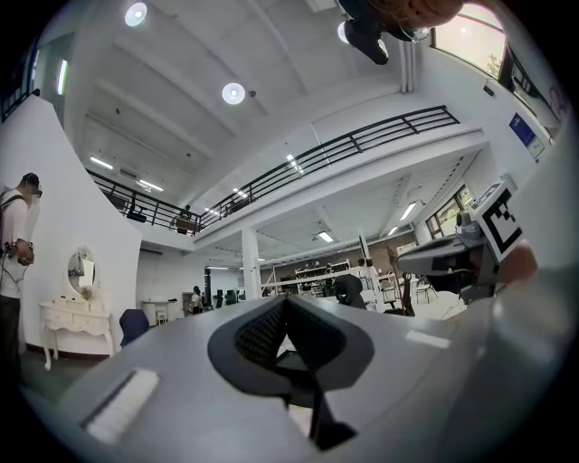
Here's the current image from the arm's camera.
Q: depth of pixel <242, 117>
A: 3.906 m
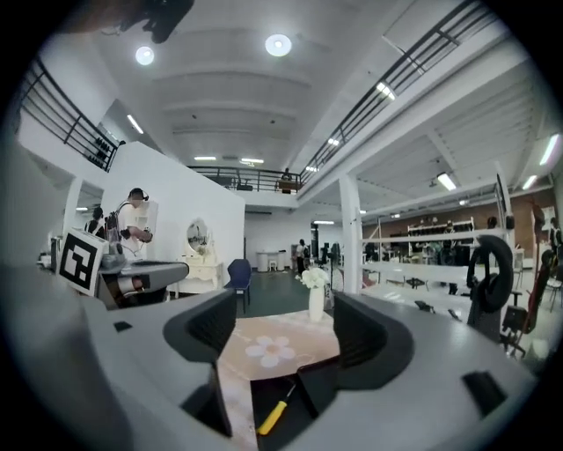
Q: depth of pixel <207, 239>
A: 2.448 m
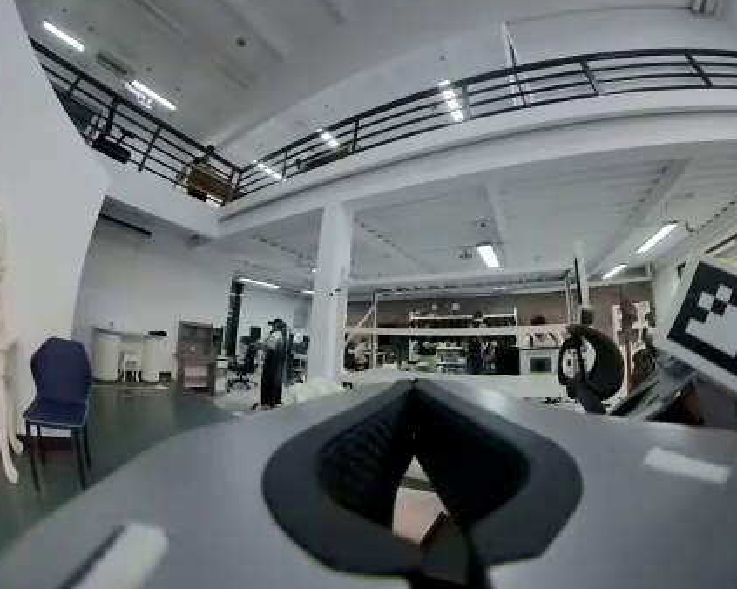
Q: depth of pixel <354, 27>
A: 3.396 m
